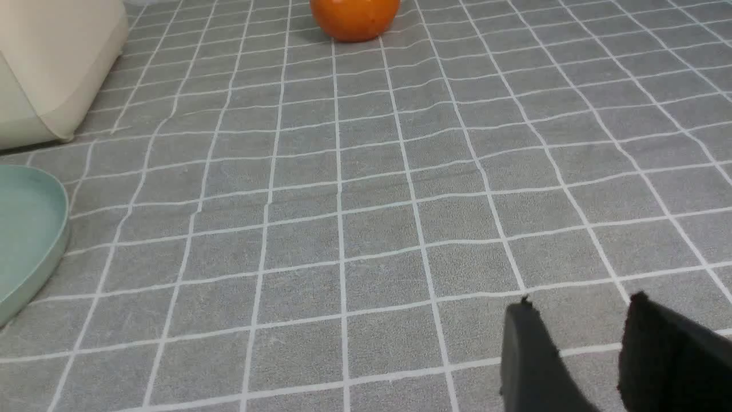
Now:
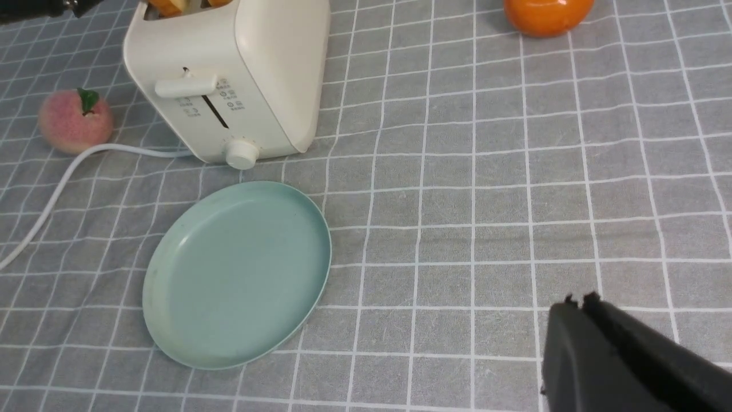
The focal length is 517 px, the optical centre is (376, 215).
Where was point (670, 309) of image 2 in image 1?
[502, 239]
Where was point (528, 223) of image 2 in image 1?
[337, 181]
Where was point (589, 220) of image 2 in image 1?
[404, 170]
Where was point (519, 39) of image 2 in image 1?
[331, 45]
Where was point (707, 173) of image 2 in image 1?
[523, 121]
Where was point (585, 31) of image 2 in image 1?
[396, 37]
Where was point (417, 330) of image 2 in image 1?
[177, 309]
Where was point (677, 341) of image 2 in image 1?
[515, 268]
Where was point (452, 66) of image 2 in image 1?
[260, 67]
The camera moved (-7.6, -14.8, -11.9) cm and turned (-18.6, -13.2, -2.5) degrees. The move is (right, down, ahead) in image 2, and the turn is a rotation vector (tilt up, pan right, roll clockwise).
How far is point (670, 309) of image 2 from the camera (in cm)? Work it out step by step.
Match in image 1: (502, 239)
Lens distortion: small
Corrected for the turn = (502, 239) rotated by (18.6, 13.2, 2.5) degrees = (650, 70)
Parallax in y = 70 - 309 = -239 px
Pixels from centre = 70 - 215 = -145 px
Depth = (focal length * move down - pixels from centre * move ahead) / parallax = (517 * (-14.8) - (-145) * (-11.9)) / (-239) = (-7651.6 - 1725.5) / (-239) = -9377.1 / (-239) = 39.2 cm
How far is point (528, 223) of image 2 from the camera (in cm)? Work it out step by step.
Match in image 1: (337, 181)
Lens distortion: small
Corrected for the turn = (337, 181) rotated by (18.6, 13.2, 2.5) degrees = (465, 1)
Parallax in y = 1 - 223 = -222 px
Pixels from centre = 1 - 215 = -214 px
Depth = (focal length * move down - pixels from centre * move ahead) / parallax = (517 * (-14.8) - (-214) * (-11.9)) / (-222) = (-7651.6 - 2546.6) / (-222) = -10198.2 / (-222) = 45.9 cm
